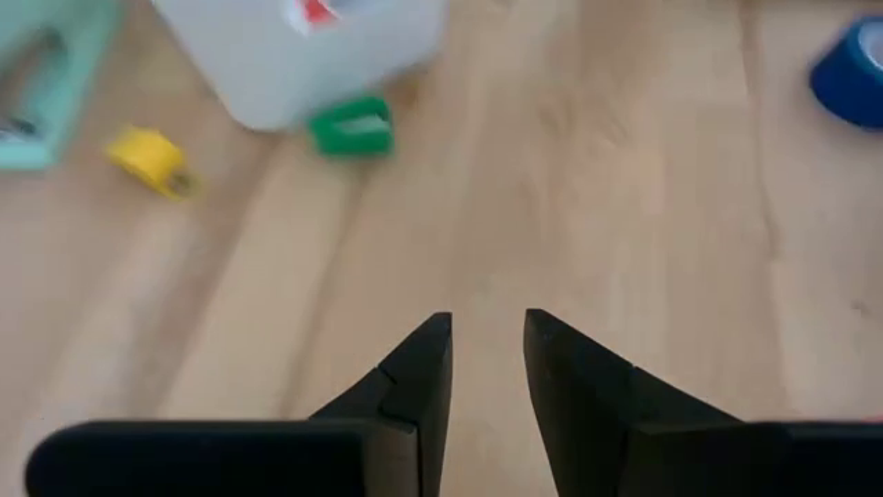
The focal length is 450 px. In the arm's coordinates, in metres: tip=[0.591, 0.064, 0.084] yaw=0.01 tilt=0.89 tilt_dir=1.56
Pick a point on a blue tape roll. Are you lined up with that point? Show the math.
Blue tape roll: at (847, 71)
Going straight down, the gripper lands at: (467, 393)
Offset right in the image ≈ 0.200 m
Offset up in the image ≈ 0.157 m
Image right, in the arm's axes = (cos(yaw), sin(yaw)) = (cos(0.01), sin(0.01)) = (1.000, 0.010)
Image up, in the arm's axes = (-sin(yaw), cos(yaw)) = (-0.010, 1.000)
Move = offset right × image right + offset up × image up = 0.200 × (1.000, 0.010) + 0.157 × (-0.010, 1.000) = (0.198, 0.159) m
New position = tip + move = (0.591, 0.064) + (0.198, 0.159) = (0.789, 0.223) m
Distance to move = √(0.198² + 0.159²) = 0.254 m
Lined up (within 0.02 m)? 0.254 ≥ 0.02, so no
